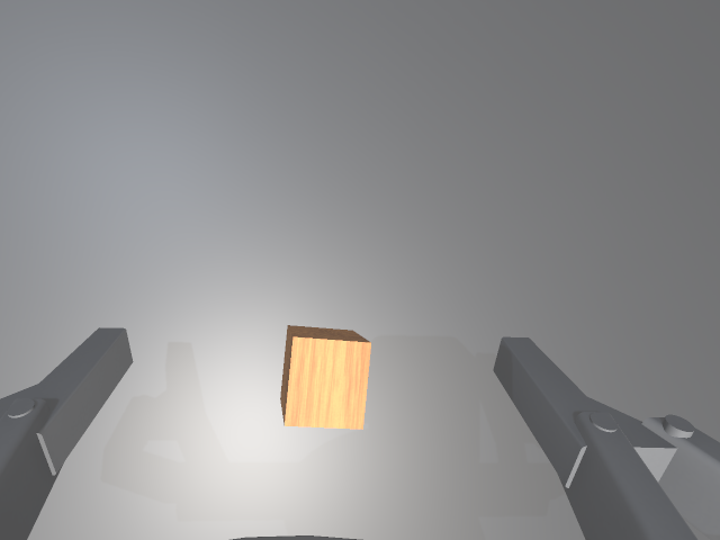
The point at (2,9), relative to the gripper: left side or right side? Left.
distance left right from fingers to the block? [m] 0.004 m to the right.
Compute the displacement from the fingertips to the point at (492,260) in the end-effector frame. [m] 0.075 m to the right, then 0.002 m up, then 0.061 m forward.
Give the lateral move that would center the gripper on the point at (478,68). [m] 0.068 m to the right.
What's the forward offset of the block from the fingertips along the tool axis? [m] 0.010 m.
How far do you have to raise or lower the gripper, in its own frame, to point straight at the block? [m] 0.019 m down.
